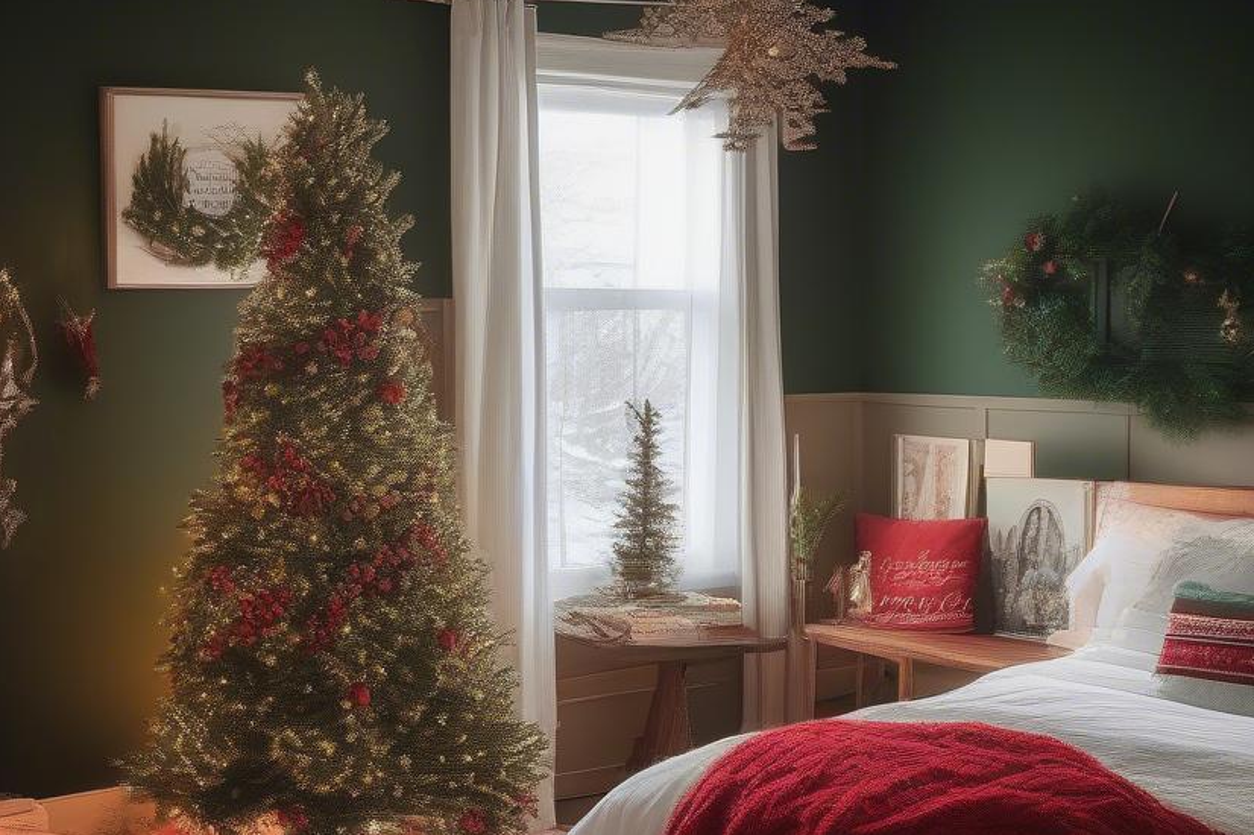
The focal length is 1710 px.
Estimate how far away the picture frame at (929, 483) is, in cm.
594.1
